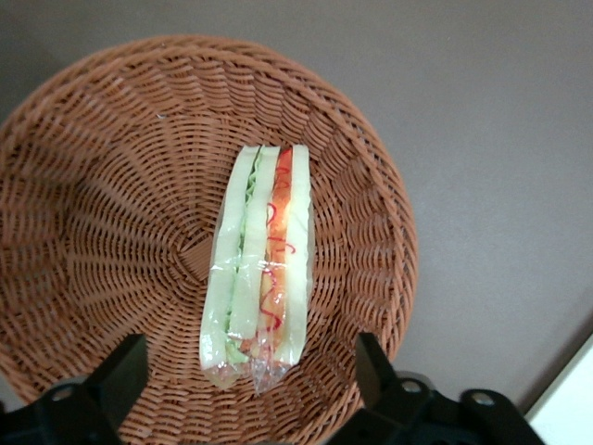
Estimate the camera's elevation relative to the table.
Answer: The camera is 29.1 cm above the table.
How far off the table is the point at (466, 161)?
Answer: Relative to the table, the height of the point at (466, 161) is 0.0 cm.
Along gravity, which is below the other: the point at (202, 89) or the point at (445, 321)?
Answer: Of the point at (202, 89) and the point at (445, 321), the point at (445, 321) is lower.
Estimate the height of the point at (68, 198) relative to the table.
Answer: The point at (68, 198) is 1.7 cm above the table.
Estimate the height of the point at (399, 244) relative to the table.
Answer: The point at (399, 244) is 6.5 cm above the table.
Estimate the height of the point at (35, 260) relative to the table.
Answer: Measured up from the table, the point at (35, 260) is at 3.0 cm.
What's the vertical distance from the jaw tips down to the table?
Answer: The fingertips are 13.2 cm off the table.
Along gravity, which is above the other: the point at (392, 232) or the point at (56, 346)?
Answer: Of the point at (392, 232) and the point at (56, 346), the point at (392, 232) is higher.
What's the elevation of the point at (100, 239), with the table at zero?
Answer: Relative to the table, the height of the point at (100, 239) is 1.5 cm.
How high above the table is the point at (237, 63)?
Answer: Relative to the table, the height of the point at (237, 63) is 5.8 cm.
